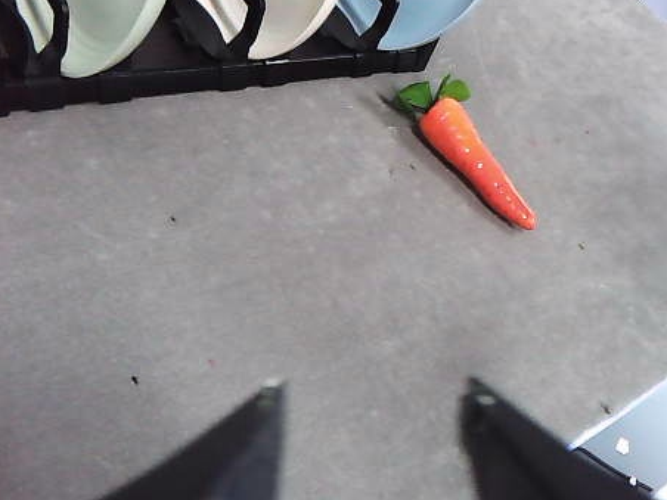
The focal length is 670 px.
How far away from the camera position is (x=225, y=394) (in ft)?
1.274

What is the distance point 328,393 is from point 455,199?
0.233m

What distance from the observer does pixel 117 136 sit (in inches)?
19.28

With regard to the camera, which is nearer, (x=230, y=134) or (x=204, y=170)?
(x=204, y=170)

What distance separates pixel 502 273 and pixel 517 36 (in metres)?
0.397

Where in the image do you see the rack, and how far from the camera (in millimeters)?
(117, 73), 502 millimeters

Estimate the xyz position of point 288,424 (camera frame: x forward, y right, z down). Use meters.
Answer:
(0.390, -0.026, 0.101)

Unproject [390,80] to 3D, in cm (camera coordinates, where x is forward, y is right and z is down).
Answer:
(65.2, 5.5, -16.5)

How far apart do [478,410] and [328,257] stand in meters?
0.362

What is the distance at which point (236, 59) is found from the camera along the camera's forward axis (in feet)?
1.808

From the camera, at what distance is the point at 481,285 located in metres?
0.514

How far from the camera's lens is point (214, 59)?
0.561 metres

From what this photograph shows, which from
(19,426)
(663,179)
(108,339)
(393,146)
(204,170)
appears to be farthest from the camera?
(663,179)

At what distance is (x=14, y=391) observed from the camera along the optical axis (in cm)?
35.3

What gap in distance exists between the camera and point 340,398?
41.0 centimetres

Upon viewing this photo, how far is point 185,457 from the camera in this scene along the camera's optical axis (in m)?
0.098

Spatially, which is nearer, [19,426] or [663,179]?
[19,426]

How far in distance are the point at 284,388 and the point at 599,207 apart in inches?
15.32
